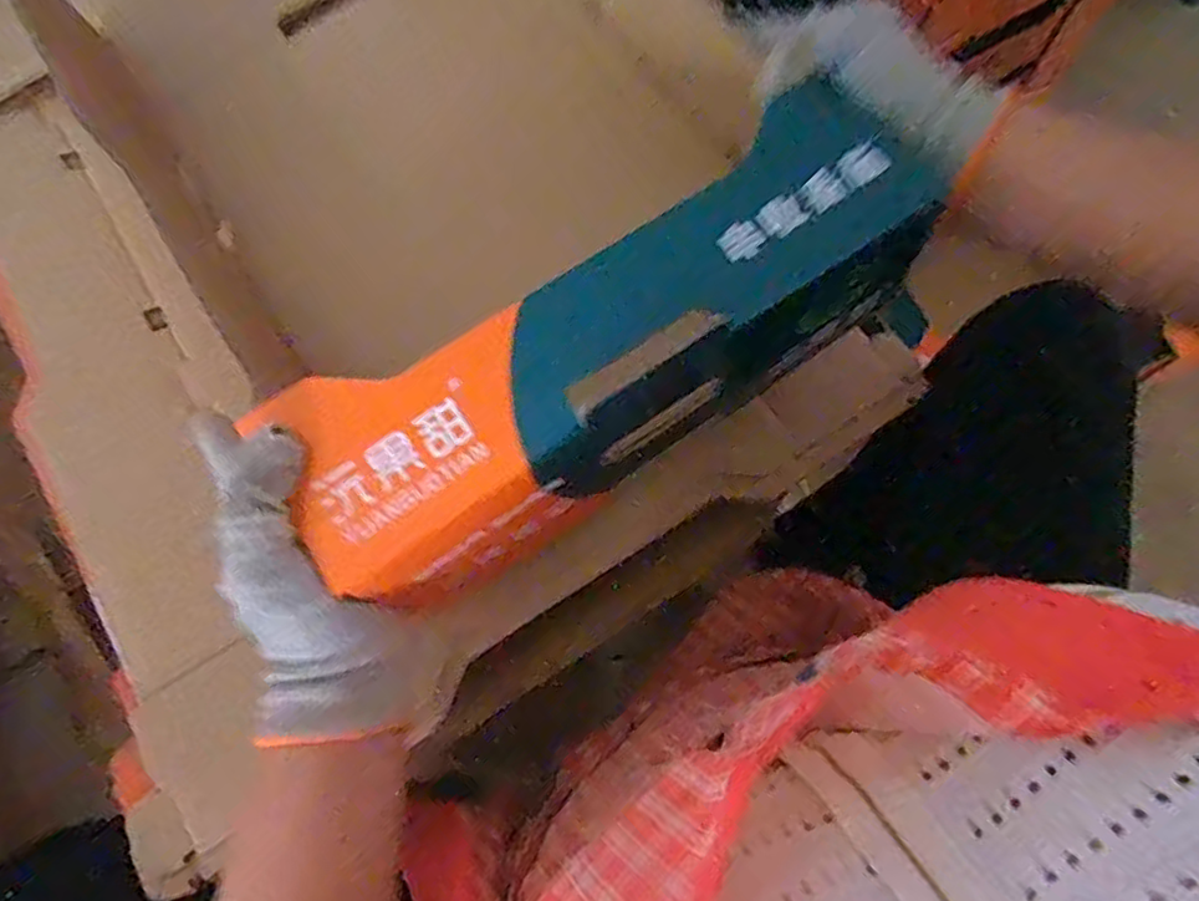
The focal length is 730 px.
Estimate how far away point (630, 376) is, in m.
0.281
